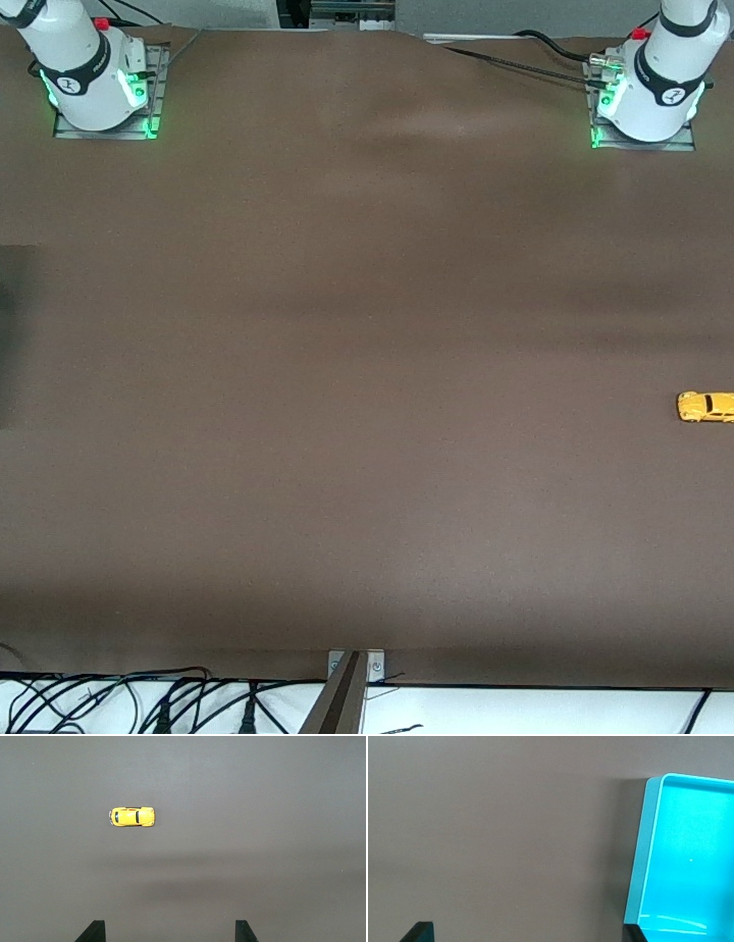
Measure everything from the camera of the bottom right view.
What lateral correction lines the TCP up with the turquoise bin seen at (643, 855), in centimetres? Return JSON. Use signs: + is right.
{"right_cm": 17}

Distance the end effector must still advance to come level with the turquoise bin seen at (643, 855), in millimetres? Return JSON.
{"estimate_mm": 393}

